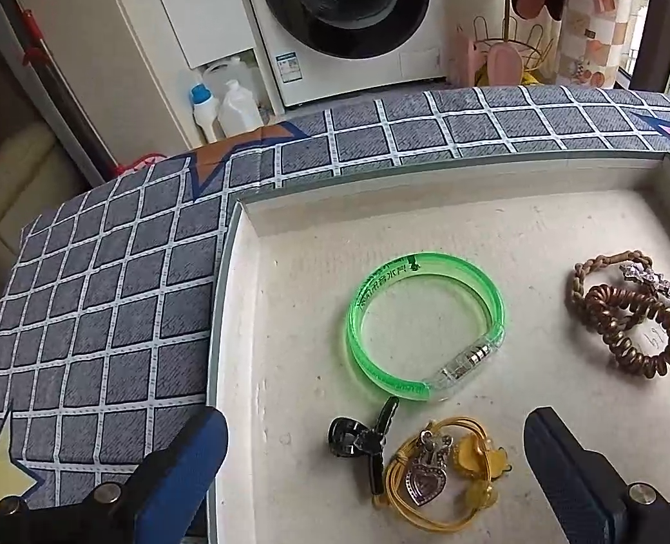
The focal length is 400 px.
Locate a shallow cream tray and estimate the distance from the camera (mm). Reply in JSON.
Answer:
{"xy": [236, 344], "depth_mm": 198}

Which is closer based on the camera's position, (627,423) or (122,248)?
(627,423)

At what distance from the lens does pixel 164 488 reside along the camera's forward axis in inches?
2.89

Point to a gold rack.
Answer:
[518,22]

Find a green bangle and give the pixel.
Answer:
(421, 333)

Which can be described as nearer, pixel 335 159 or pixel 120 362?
pixel 120 362

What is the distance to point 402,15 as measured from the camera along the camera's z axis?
2.942ft

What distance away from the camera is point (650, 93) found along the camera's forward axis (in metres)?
0.277

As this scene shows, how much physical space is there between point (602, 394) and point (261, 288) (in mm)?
194

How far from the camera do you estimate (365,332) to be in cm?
20.0

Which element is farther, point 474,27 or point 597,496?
point 474,27

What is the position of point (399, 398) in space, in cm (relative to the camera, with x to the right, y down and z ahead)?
(2.9, 5.8, 17.5)

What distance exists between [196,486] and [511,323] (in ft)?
0.529

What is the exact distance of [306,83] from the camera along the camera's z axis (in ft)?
4.100

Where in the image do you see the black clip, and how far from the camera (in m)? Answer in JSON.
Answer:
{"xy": [365, 443], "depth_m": 0.153}

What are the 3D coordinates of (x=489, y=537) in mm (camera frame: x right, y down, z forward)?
(64, 112, 132)

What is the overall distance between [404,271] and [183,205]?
0.621 feet

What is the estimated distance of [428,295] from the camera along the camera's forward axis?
204 millimetres

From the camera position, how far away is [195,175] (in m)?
0.313

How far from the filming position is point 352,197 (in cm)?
23.3

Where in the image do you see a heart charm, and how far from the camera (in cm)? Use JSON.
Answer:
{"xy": [437, 476], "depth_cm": 14.9}

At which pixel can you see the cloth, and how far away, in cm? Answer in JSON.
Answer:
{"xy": [113, 312], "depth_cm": 25.4}

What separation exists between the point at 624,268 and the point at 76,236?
0.428 m
